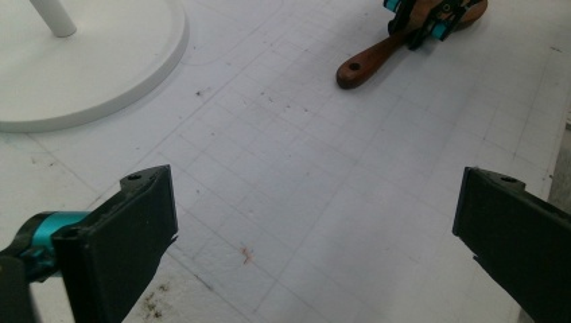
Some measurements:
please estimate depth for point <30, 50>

24.7 centimetres

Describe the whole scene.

Two black gripper jaws are open over a white work surface marked with faint grid lines and scattered specks of dirt. At the top right, a brown wooden item with a handle is next to another black and teal gripper. Part of a round white base with an upright post is at the top left.

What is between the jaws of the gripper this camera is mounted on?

Nothing, the jaws are open and empty.

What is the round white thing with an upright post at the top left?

A base or stand

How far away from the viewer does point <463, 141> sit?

22.6 centimetres

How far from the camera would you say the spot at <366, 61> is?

25.0 centimetres

